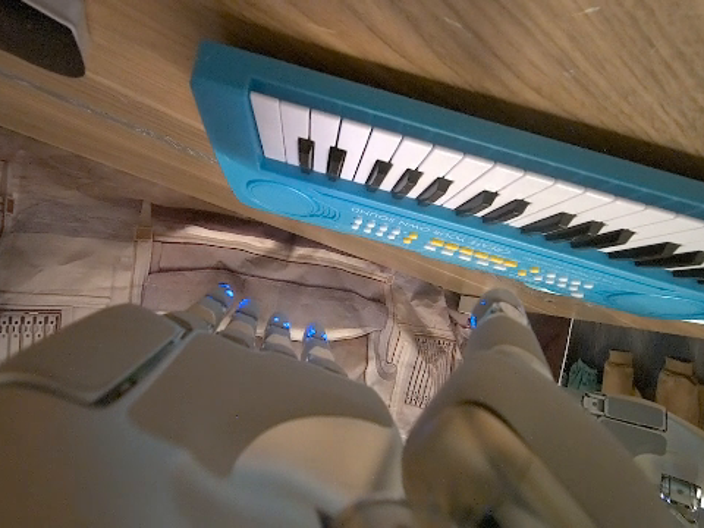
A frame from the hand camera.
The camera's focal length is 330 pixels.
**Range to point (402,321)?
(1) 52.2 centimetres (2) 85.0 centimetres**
(2)

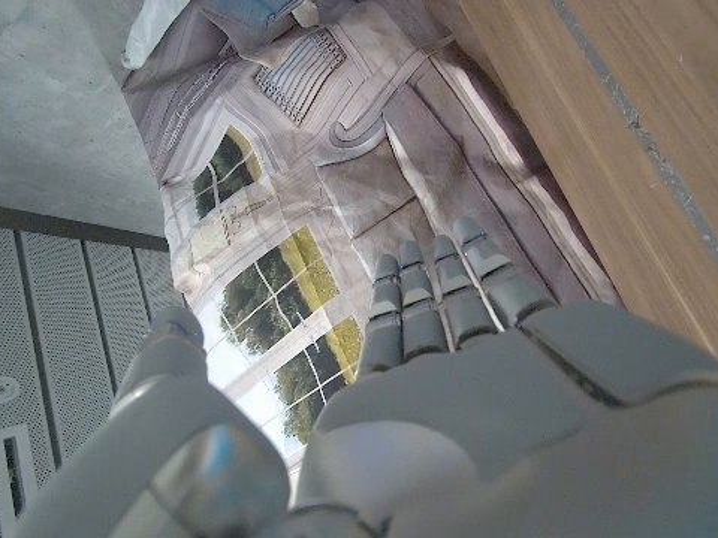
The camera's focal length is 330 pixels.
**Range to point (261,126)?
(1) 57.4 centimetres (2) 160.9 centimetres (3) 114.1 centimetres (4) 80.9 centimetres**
(4)

